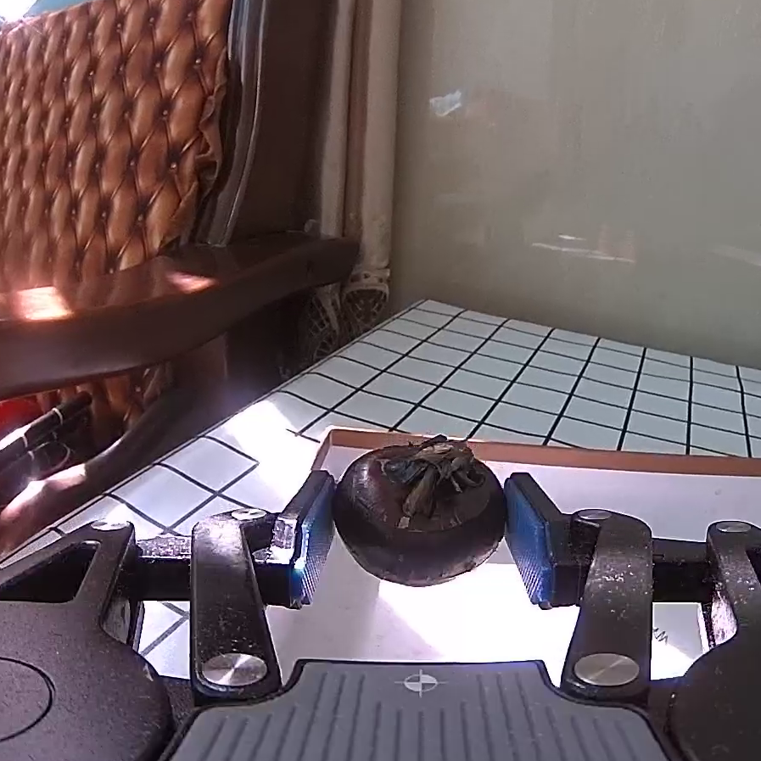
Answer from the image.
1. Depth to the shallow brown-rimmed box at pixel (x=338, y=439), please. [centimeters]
30.4 centimeters
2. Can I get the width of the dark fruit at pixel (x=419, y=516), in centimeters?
3.7 centimeters
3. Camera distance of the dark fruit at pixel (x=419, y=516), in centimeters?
12.9 centimeters
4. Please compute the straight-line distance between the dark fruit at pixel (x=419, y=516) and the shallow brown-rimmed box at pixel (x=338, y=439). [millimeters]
180 millimeters
